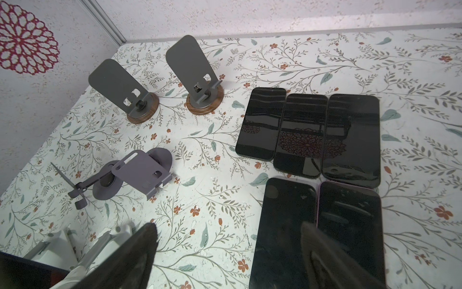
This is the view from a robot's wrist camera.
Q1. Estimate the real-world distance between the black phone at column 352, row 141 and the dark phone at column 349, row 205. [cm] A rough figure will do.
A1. Just about 9 centimeters.

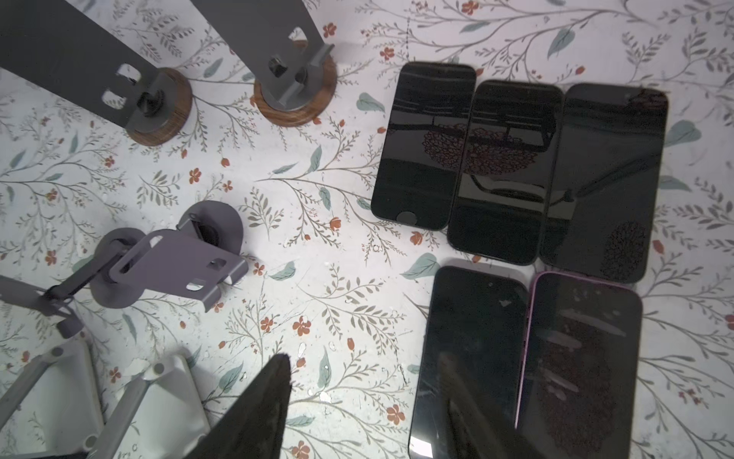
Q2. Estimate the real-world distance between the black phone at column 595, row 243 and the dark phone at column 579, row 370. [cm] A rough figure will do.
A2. Just about 9 centimeters.

